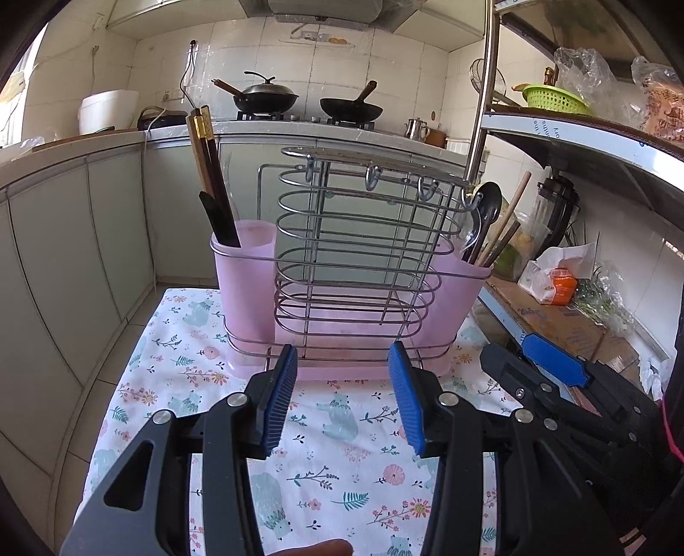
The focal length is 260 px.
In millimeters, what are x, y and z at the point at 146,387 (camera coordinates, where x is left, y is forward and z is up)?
(226, 222, -122)

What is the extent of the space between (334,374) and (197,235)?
1038 mm

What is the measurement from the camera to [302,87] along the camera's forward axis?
1.201 m

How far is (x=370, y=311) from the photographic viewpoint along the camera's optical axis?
34.1cm

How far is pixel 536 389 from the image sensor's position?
0.092 metres

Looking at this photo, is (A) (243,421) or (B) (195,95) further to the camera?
(B) (195,95)

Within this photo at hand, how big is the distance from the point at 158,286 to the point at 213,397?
3.861 feet

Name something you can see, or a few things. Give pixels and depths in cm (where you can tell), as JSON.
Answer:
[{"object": "flower-print tabletop", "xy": [325, 453], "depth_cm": 21.2}, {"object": "wire utensil rack", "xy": [355, 274]}]

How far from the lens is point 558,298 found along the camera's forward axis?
45.7 cm

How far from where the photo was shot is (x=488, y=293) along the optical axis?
518 millimetres

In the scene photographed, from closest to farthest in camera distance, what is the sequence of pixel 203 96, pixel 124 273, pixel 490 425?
pixel 490 425
pixel 124 273
pixel 203 96

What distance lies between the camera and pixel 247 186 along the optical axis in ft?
3.163

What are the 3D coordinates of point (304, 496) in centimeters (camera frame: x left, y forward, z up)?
(3.3, 17.2, -18.7)

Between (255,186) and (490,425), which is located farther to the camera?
(255,186)

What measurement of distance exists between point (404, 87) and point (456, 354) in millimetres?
1597

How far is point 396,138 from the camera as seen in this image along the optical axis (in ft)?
3.079

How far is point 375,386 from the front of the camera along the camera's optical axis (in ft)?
0.971

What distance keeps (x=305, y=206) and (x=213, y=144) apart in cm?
88.7
